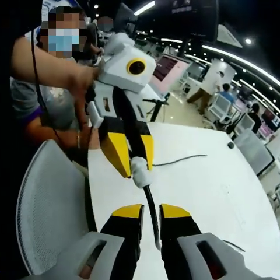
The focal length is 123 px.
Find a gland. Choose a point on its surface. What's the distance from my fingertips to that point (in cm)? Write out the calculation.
Where the fingertips would meet: pixel (150, 201), depth ≈ 12.5 cm
Gland: pixel (139, 172), depth ≈ 12.4 cm
Forward = object depth − fingertip depth = 12.4 − 12.5 = -0.1 cm
Right of the fingertips ≈ -1.1 cm
Down from the fingertips ≈ -3.3 cm
Total distance = √(forward² + right² + down²) = √((-0.1)² + (-1.1)² + (-3.3)²) = 3.5 cm
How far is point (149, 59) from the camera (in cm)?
13.6
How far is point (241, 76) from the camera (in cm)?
350.0
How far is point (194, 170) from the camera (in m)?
0.535
